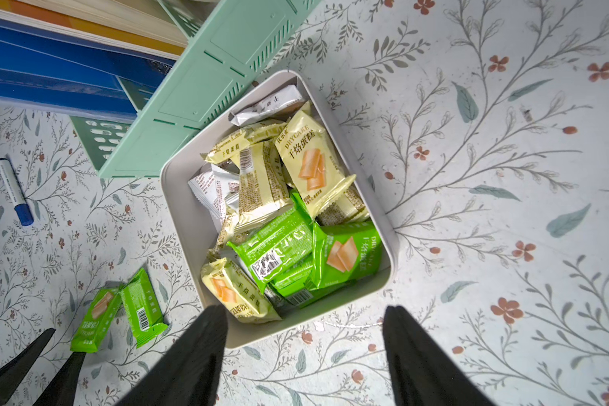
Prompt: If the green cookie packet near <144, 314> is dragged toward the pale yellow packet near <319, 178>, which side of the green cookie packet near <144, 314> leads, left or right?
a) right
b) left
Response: a) right

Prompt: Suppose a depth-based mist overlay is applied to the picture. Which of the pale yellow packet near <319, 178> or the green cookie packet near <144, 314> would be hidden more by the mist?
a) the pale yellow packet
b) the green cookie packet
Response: b) the green cookie packet

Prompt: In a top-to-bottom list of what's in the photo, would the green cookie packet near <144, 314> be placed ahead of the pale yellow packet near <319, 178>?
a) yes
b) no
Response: b) no

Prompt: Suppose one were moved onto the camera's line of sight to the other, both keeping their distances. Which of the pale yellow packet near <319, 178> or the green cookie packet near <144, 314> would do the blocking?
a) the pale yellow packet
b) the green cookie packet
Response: a) the pale yellow packet

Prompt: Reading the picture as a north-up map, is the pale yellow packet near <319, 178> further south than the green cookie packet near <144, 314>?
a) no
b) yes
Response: a) no

